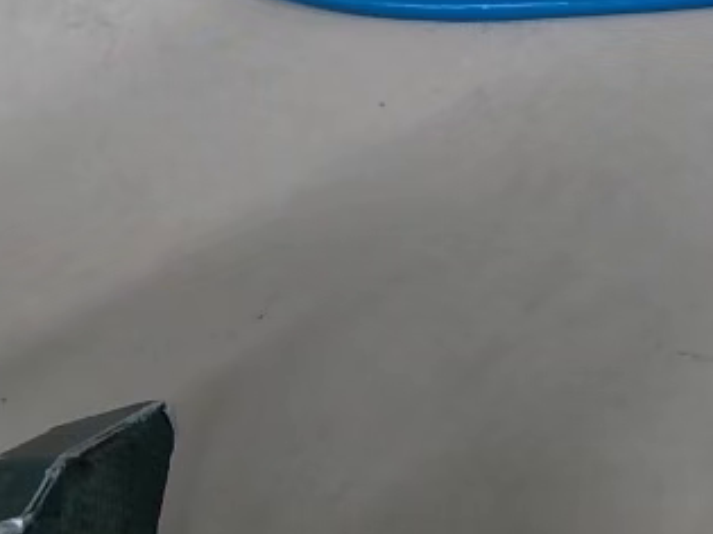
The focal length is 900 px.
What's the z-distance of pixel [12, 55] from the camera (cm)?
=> 19.3 centimetres
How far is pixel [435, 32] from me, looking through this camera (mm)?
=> 181 millimetres
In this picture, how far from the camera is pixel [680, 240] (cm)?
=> 13.5 centimetres
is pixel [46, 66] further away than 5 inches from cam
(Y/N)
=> Y
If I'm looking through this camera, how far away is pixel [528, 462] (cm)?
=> 11.1 centimetres
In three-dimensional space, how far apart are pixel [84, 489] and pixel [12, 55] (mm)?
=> 139 millimetres
